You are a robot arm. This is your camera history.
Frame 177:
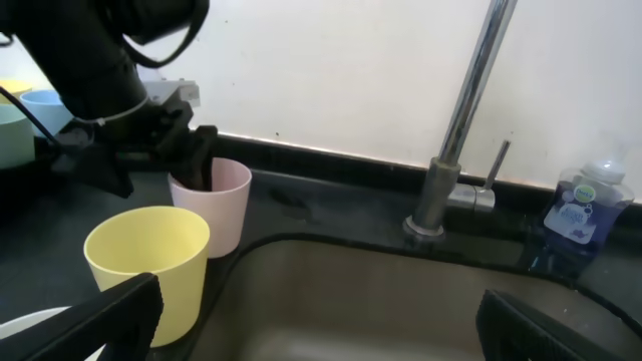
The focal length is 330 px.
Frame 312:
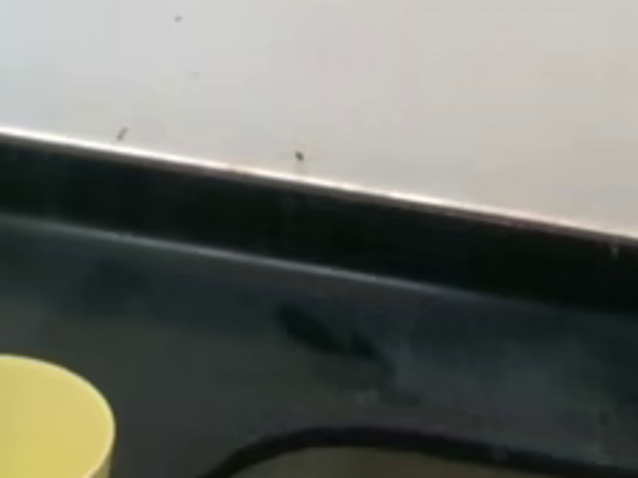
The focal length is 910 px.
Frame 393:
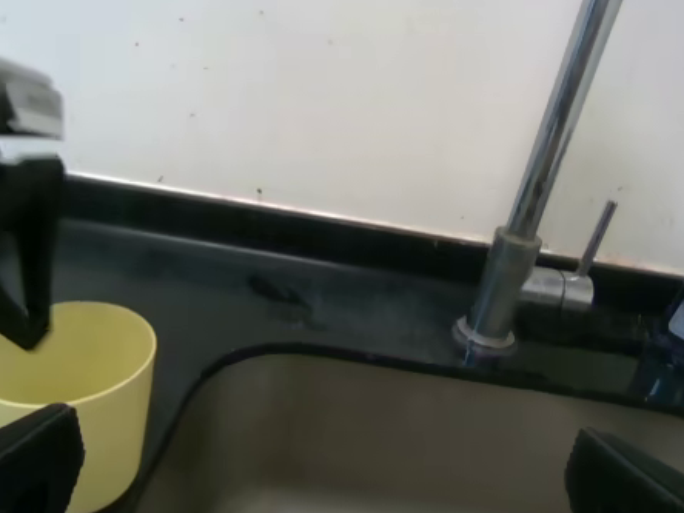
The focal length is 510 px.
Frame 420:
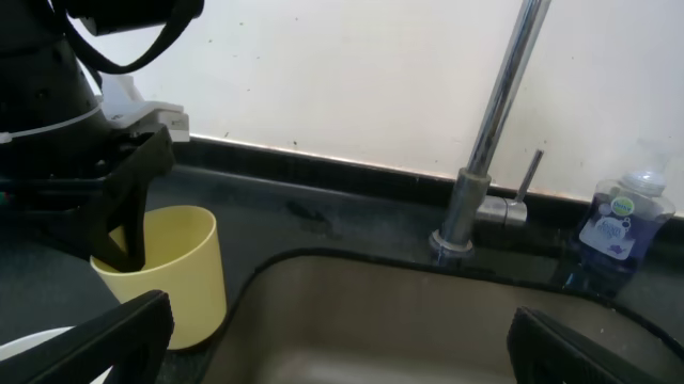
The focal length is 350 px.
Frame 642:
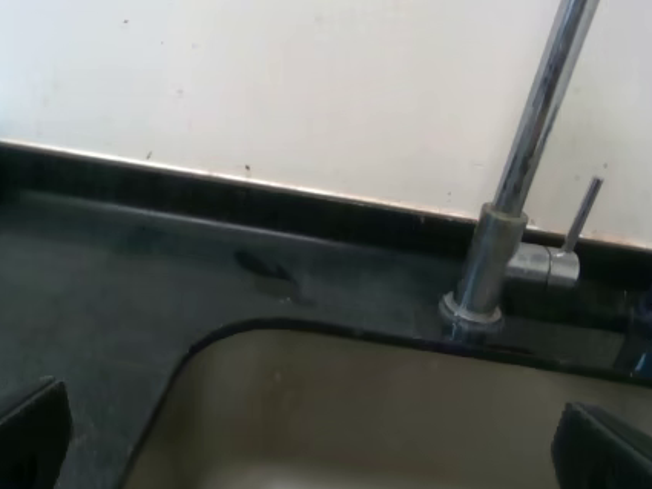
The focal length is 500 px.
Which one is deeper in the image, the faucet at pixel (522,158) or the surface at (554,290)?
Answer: surface at (554,290)
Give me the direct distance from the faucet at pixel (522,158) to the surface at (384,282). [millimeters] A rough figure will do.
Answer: 157
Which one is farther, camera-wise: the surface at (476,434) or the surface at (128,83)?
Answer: surface at (128,83)
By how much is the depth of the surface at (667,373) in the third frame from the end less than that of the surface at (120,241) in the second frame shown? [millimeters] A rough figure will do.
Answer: 90
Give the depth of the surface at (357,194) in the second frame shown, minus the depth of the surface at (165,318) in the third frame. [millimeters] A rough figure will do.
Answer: 106
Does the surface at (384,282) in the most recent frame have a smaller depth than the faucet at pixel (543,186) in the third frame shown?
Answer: nope
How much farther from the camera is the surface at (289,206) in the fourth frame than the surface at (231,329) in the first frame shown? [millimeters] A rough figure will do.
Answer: 161
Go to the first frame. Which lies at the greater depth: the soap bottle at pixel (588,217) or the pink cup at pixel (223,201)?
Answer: soap bottle
